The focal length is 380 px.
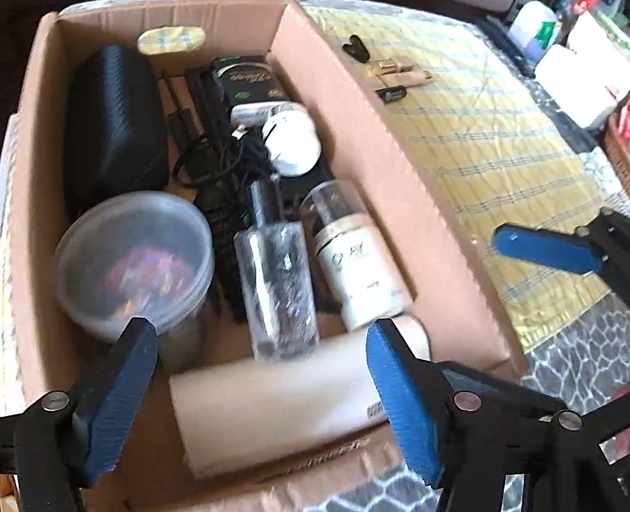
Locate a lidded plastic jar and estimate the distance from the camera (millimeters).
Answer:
(135,263), 169 millimeters

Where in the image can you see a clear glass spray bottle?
(278, 286)

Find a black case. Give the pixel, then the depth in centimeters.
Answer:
(114, 126), 20.2 centimeters

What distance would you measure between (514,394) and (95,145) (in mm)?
253

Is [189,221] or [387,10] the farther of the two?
[387,10]

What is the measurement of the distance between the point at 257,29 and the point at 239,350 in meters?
0.284

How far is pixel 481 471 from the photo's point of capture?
0.062 m

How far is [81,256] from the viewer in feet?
0.539

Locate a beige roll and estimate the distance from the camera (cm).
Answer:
[282,398], 19.7 cm

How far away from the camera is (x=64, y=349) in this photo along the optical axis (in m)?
0.141

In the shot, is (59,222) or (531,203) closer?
(59,222)

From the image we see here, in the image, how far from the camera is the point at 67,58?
24.0 centimetres

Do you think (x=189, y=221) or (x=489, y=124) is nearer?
(x=189, y=221)

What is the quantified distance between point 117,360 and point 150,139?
172 millimetres

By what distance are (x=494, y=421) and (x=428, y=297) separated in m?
0.162

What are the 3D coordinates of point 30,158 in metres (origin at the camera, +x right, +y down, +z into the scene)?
(-0.142, -0.048, 0.149)

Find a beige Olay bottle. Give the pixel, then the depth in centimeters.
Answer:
[356,263], 23.4 centimeters

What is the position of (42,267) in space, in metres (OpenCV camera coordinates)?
(-0.121, 0.007, 0.140)

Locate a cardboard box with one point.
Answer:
(399, 175)

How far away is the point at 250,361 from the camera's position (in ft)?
0.672

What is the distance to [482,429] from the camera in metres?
0.073

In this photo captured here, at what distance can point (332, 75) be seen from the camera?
0.270 metres

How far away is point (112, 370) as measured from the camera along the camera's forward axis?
0.269 feet
